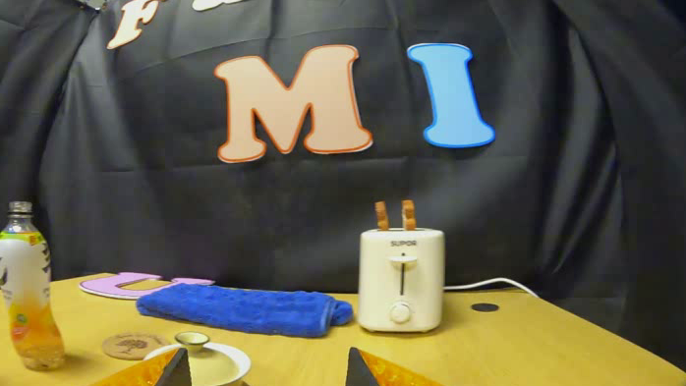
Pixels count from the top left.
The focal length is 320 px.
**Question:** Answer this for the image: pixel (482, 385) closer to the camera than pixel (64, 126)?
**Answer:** yes

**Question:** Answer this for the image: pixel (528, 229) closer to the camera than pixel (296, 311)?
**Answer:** no

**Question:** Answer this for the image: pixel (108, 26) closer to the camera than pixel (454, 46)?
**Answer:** no

